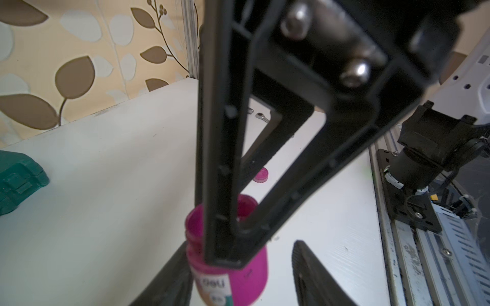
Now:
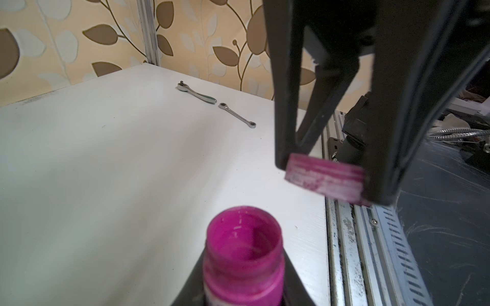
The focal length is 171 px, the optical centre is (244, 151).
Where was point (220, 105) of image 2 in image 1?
[257, 115]
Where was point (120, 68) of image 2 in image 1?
[167, 83]
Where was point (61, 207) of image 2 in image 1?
[122, 207]
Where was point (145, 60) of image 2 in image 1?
[188, 74]
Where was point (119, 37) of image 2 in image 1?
[167, 56]
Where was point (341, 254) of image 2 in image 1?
[404, 287]
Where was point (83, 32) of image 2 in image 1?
[141, 54]
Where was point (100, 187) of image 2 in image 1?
[152, 191]
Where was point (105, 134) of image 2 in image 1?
[156, 142]
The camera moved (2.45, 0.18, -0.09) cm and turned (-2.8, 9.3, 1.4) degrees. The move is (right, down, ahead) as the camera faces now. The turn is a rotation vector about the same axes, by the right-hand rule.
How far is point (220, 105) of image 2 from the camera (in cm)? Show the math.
Match in image 1: (257, 115)
Lens distortion: small
With the camera's turn undone = (257, 115) rotated by (2.8, -9.3, -1.4) degrees = (228, 106)
Shift in x = 228 - 220 = 8 px, too small to triangulate
Depth ≈ 50.5 cm
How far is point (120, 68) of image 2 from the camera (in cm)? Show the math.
Match in image 1: (167, 83)
Lens distortion: small
With the camera's turn undone = (167, 83) rotated by (2.8, -9.3, -1.4) degrees = (126, 68)
Shift in x = 126 - 120 = 6 px, too small to triangulate
Depth ≈ 61.7 cm
